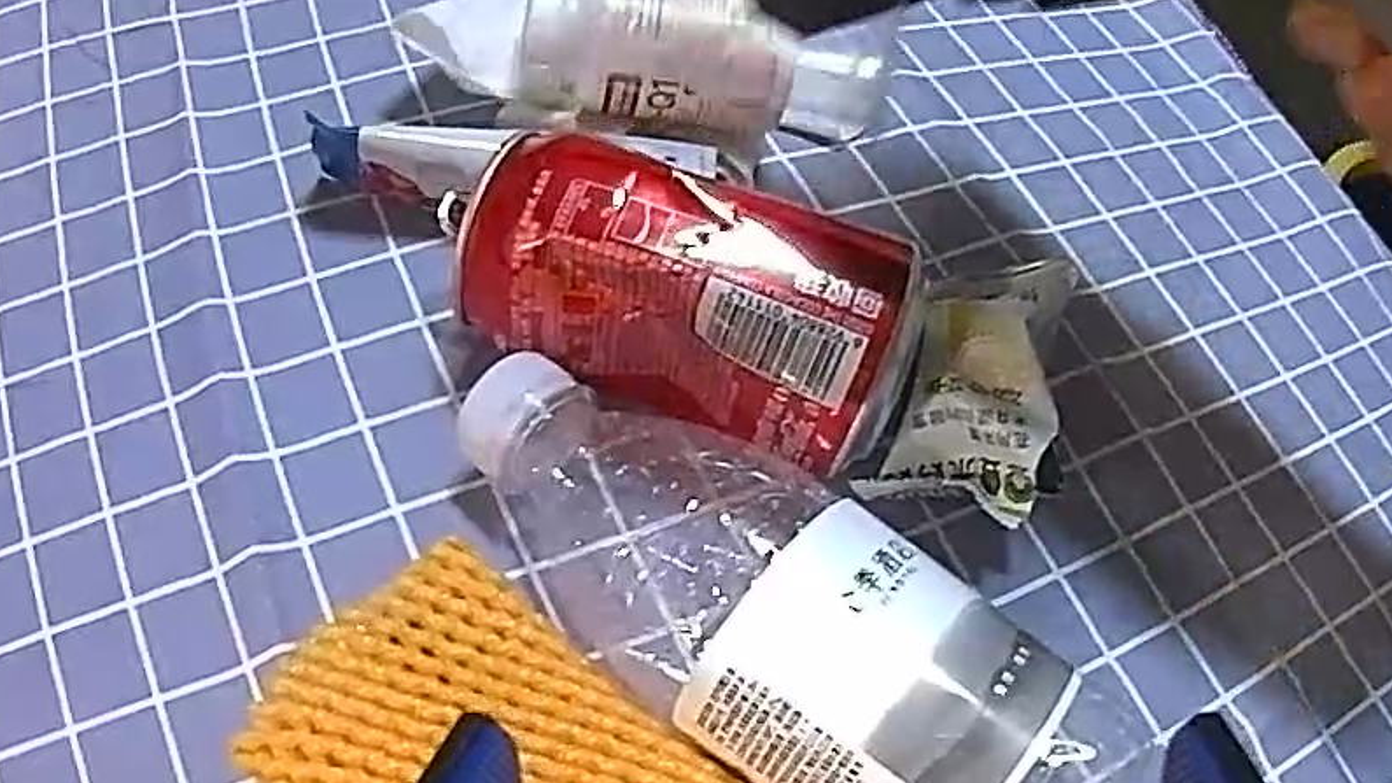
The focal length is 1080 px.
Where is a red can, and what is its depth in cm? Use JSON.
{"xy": [757, 319], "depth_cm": 23.8}
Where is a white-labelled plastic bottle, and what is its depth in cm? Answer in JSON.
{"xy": [738, 596], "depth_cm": 22.1}
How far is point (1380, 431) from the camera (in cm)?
35.2
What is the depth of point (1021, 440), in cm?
26.2
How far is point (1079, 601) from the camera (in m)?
0.289
